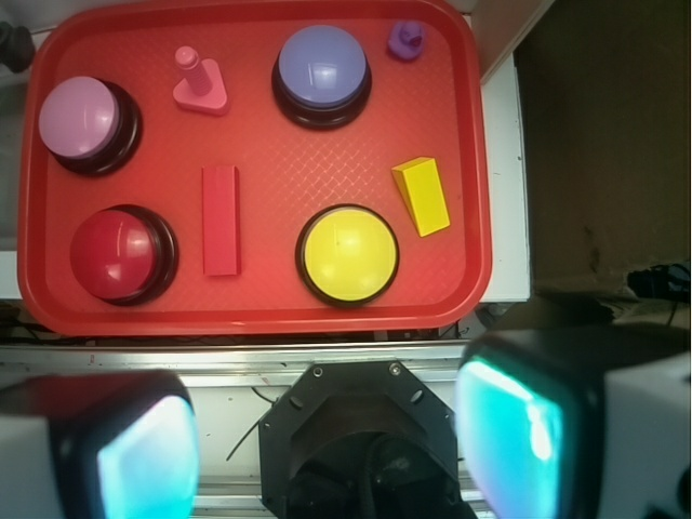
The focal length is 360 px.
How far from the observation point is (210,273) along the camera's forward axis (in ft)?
0.93

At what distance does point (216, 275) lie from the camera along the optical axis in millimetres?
293

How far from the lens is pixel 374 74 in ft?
1.02

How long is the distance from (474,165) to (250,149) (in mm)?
190

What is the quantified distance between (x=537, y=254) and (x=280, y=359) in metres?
0.24

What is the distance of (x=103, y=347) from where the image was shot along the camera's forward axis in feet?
0.95

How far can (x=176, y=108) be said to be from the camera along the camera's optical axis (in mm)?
302

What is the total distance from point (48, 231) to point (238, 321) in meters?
0.18

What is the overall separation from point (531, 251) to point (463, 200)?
7.7cm

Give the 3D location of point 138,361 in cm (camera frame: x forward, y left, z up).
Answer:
(28.7, 15.6, -8.0)

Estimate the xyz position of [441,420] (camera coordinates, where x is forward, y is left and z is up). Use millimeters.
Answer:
(278, -90, -123)

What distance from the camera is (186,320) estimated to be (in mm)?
284

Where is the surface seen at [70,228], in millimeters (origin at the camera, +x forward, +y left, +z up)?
(292, 220, 31)

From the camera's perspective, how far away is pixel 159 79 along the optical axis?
0.996 feet

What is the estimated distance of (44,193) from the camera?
0.29 m

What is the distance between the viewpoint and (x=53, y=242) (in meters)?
0.29

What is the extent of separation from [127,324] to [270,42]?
271mm

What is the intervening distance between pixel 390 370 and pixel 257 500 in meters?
0.15
